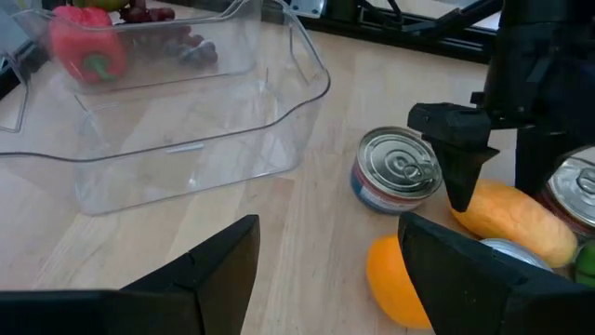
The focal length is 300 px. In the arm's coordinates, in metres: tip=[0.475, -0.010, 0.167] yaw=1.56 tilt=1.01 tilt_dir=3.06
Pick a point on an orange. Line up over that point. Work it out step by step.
Orange: at (391, 285)
Spot straight below the gripper: (288, 320)
Offset right in the image: about 0.069 m
Offset up in the image: about 0.015 m
Image right, in the arm's axes = (cos(yaw), sin(yaw)) = (cos(1.56), sin(1.56)) = (0.011, 1.000)
Image up, in the arm's axes = (-sin(yaw), cos(yaw)) = (-1.000, 0.011)
Move = offset right * image right + offset up * image up = 0.069 * (0.011, 1.000) + 0.015 * (-1.000, 0.011) = (-0.014, 0.069) m
Goal = tip + move = (0.475, -0.010) + (-0.014, 0.069) = (0.461, 0.059) m
Length of the move = sqrt((-0.014)^2 + 0.069^2) = 0.070 m
Lined up to begin with (within 0.02 m)? 0.070 >= 0.02, so no
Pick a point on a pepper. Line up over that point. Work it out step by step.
Pepper: at (87, 50)
Spot straight below the gripper: (288, 320)
Offset right in the image: about -0.222 m
Offset up in the image: about 0.236 m
Image right, in the arm's axes = (cos(yaw), sin(yaw)) = (cos(1.56), sin(1.56)) = (0.011, 1.000)
Image up, in the arm's axes = (-sin(yaw), cos(yaw)) = (-1.000, 0.011)
Move = offset right * image right + offset up * image up = -0.222 * (0.011, 1.000) + 0.236 * (-1.000, 0.011) = (-0.238, -0.219) m
Goal = tip + move = (0.475, -0.010) + (-0.238, -0.219) = (0.237, -0.229) m
Length of the move = sqrt((-0.238)^2 + (-0.219)^2) = 0.323 m
Lined up to begin with (within 0.02 m)? 0.323 >= 0.02, so no
